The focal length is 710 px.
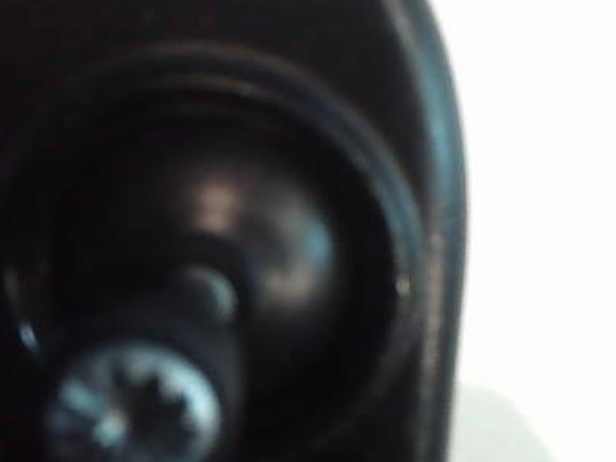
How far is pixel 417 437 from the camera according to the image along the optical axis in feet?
0.20

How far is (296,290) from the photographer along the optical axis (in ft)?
0.20

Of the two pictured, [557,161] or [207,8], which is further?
[557,161]

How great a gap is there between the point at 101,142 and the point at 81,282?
0.48 inches

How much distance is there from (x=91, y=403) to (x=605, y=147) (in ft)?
0.22

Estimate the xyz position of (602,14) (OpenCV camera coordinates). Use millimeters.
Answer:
(34, -25, 81)

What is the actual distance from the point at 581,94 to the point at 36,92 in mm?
60

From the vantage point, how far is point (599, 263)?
9.1 cm

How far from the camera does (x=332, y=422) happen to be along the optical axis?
61mm

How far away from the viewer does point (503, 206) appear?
0.09 m

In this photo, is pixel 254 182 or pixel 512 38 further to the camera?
pixel 512 38

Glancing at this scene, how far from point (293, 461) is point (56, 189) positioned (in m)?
0.03

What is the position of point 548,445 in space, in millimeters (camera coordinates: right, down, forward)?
(34, 31, 100)

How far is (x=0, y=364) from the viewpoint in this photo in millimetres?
63

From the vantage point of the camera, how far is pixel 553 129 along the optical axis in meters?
0.09

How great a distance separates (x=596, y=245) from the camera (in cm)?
9.0

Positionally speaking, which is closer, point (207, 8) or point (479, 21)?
point (207, 8)

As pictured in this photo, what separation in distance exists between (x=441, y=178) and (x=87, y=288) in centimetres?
3.1

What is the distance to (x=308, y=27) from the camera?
5.6 cm

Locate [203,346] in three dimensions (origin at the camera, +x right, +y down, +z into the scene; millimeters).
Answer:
(-7, 8, 49)
